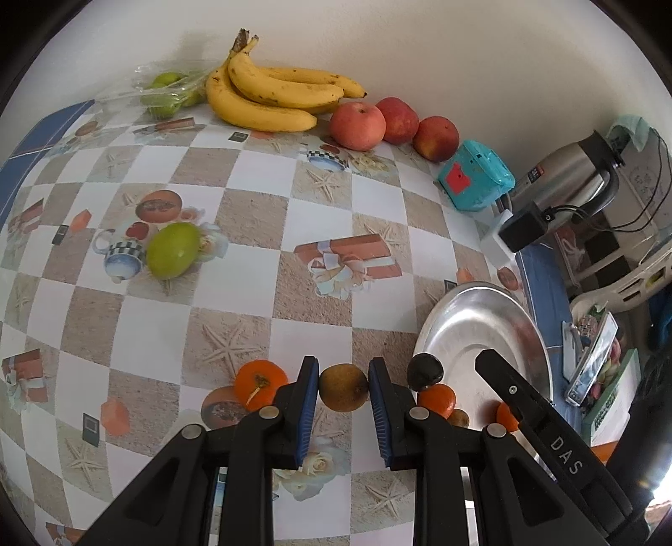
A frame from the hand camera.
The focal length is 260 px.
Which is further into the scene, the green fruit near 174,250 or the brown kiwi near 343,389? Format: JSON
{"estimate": "green fruit"}
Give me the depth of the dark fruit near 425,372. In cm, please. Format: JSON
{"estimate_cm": 16.6}
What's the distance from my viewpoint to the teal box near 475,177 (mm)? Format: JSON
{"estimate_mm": 280}
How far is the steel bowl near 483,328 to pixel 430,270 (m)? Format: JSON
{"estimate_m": 0.093}
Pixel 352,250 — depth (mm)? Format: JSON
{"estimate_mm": 241}
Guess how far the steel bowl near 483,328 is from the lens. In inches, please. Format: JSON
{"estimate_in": 10.3}
